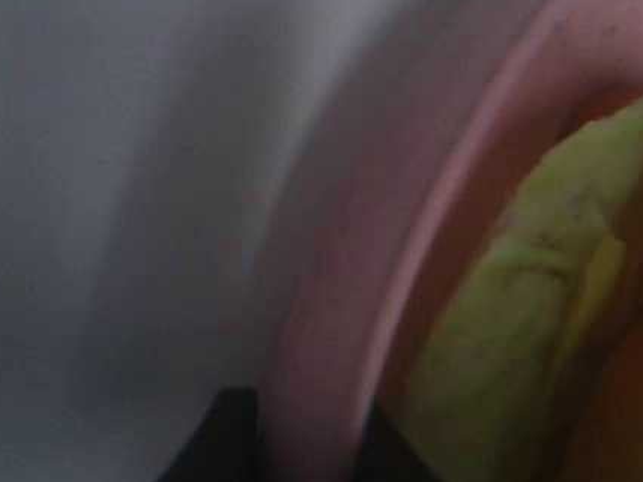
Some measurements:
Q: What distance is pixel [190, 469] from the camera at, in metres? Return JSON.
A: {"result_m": 0.088}
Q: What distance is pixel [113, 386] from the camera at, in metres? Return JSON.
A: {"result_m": 0.127}
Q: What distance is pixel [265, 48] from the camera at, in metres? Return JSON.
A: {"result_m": 0.131}
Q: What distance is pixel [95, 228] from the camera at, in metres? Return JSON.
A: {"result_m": 0.120}
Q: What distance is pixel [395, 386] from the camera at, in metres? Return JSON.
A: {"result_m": 0.120}
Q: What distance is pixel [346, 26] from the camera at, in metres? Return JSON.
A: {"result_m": 0.140}
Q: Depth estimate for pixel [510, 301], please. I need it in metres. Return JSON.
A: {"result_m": 0.121}
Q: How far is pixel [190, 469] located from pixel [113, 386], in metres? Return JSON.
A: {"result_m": 0.044}
